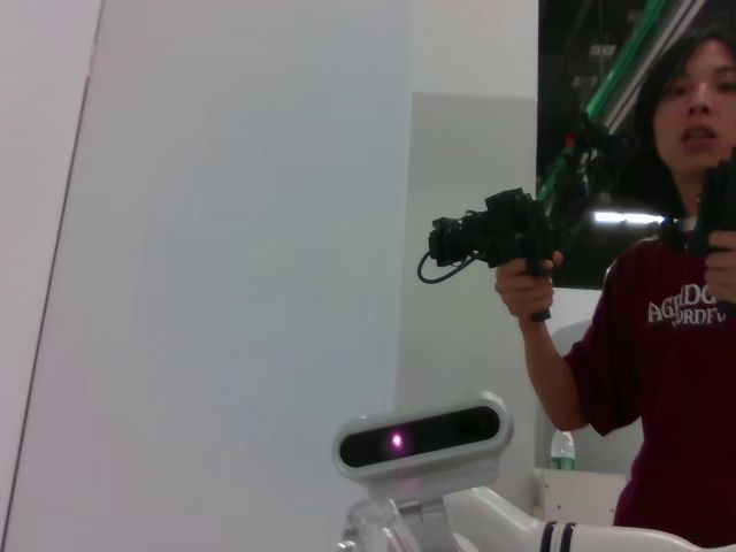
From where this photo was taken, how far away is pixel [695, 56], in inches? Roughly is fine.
~41 inches.
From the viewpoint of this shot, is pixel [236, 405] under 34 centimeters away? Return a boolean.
False
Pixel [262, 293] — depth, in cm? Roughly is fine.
~78 centimeters.
